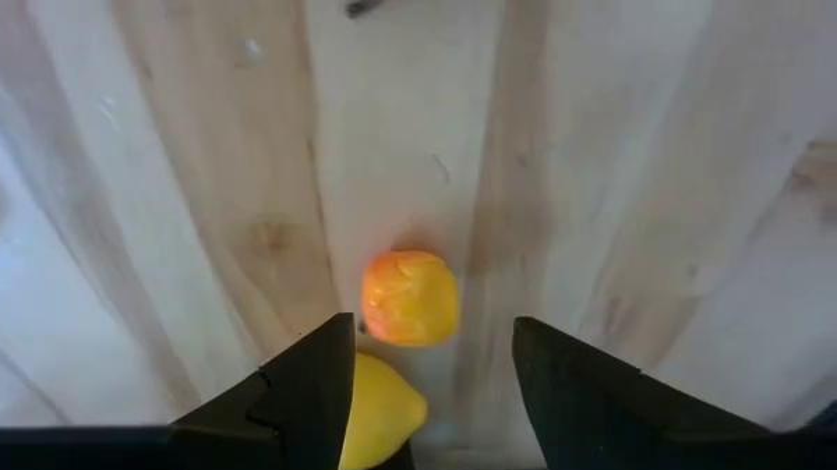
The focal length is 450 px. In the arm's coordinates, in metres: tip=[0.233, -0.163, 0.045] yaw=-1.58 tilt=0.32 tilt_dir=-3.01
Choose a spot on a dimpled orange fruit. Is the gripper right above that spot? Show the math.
Dimpled orange fruit: pixel (409, 296)
Spot straight below the gripper: (424, 259)
Error right in the picture: about -0.005 m
Error up in the picture: about -0.007 m
Picture right, in the arm's axes = (cos(yaw), sin(yaw)) = (cos(-1.58), sin(-1.58)) = (-0.009, -1.000)
Picture up, in the arm's axes = (-sin(yaw), cos(yaw)) = (1.000, -0.009)
Move = error right * picture right + error up * picture up = -0.005 * (-0.009, -1.000) + (-0.007) * (1.000, -0.009) = (-0.007, 0.005) m
Target = tip + move = (0.233, -0.163) + (-0.007, 0.005) = (0.226, -0.158) m
Distance to move = sqrt((-0.007)^2 + 0.005^2) = 0.009 m
Lined up (within 0.02 m)? 0.009 < 0.02, so yes
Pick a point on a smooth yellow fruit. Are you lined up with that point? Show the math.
Smooth yellow fruit: pixel (380, 413)
Spot straight below the gripper: (424, 259)
Error right in the picture: about -0.015 m
Error up in the picture: about -0.066 m
Picture right, in the arm's axes = (cos(yaw), sin(yaw)) = (cos(-1.58), sin(-1.58)) = (-0.009, -1.000)
Picture up, in the arm's axes = (-sin(yaw), cos(yaw)) = (1.000, -0.009)
Move = error right * picture right + error up * picture up = -0.015 * (-0.009, -1.000) + (-0.066) * (1.000, -0.009) = (-0.066, 0.016) m
Target = tip + move = (0.233, -0.163) + (-0.066, 0.016) = (0.167, -0.147) m
Distance to move = sqrt((-0.066)^2 + 0.016^2) = 0.068 m
Lined up (within 0.02 m)? 0.068 >= 0.02, so no
